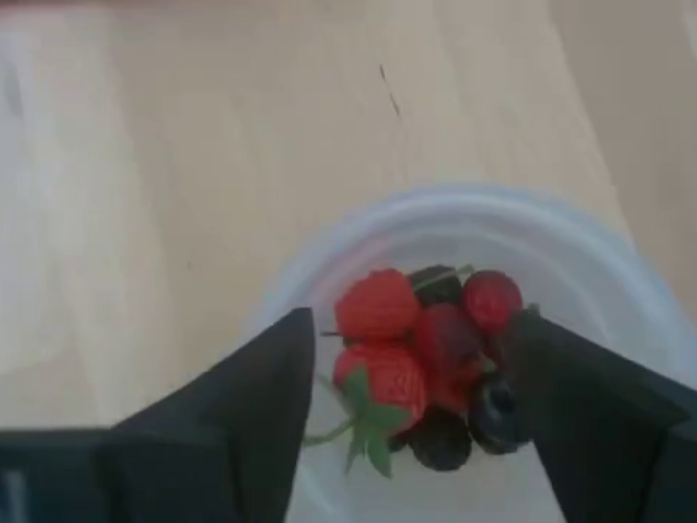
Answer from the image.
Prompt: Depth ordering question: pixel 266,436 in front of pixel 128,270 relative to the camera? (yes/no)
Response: yes

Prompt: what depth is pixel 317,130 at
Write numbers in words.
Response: eight inches

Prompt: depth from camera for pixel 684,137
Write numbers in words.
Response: seven inches

